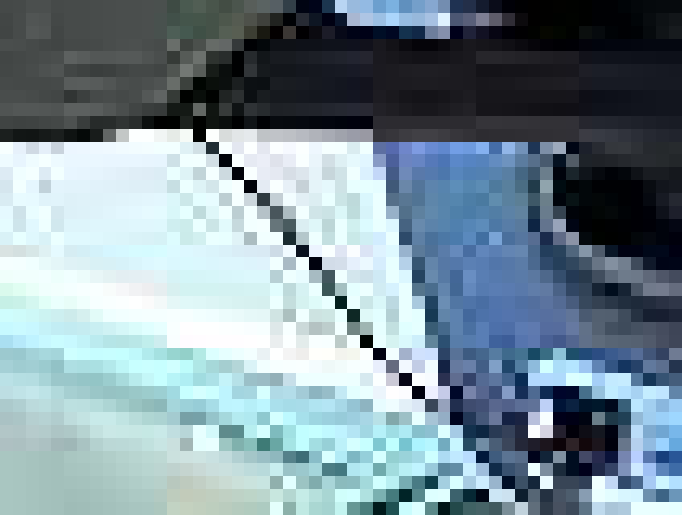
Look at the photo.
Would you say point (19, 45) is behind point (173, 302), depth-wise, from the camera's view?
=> No.
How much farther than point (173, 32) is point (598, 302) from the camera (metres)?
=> 0.357
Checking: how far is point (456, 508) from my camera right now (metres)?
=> 0.910
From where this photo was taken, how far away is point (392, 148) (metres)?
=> 0.607
